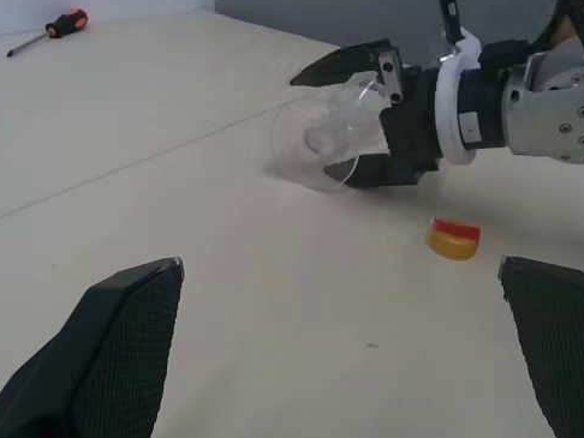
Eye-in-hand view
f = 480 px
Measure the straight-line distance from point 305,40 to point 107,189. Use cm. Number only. 54.7
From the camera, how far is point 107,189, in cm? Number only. 33.8
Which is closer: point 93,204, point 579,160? point 579,160
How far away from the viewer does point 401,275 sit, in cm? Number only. 28.4
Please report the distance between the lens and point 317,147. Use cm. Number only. 36.3
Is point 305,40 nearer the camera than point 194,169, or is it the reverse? point 194,169
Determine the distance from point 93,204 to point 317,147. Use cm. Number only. 16.6
